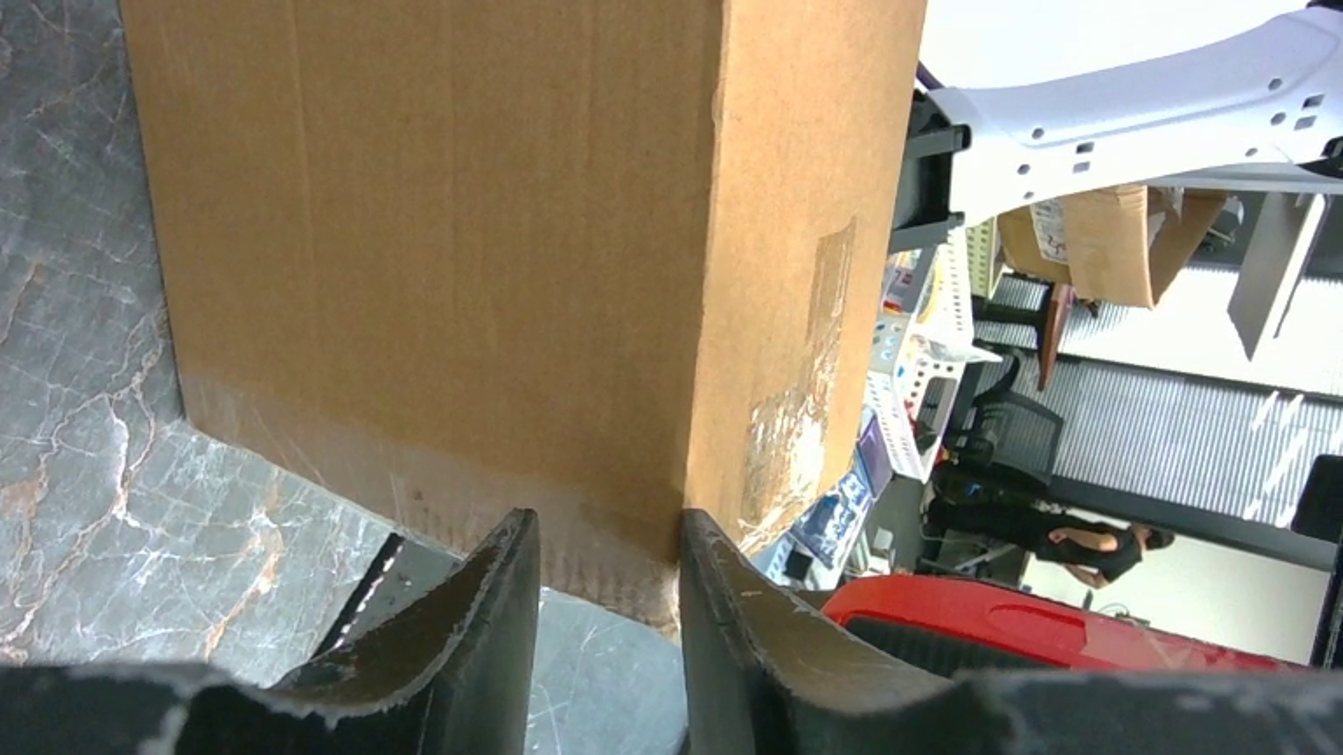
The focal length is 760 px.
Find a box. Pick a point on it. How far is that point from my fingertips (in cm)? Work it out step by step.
Where the fingertips would meet: at (604, 516), depth ≈ 14.9 cm
Box: at (521, 208), depth ≈ 13.7 cm
Ahead = object depth − fingertip depth = 13.7 − 14.9 = -1.2 cm
Right of the fingertips ≈ -1.5 cm
Down from the fingertips ≈ -5.7 cm
Straight-line distance = √(ahead² + right² + down²) = √((-1.2)² + (-1.5)² + (-5.7)²) = 6.0 cm
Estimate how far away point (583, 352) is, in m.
0.138
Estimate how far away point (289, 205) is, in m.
0.179
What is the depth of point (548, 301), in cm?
13.9
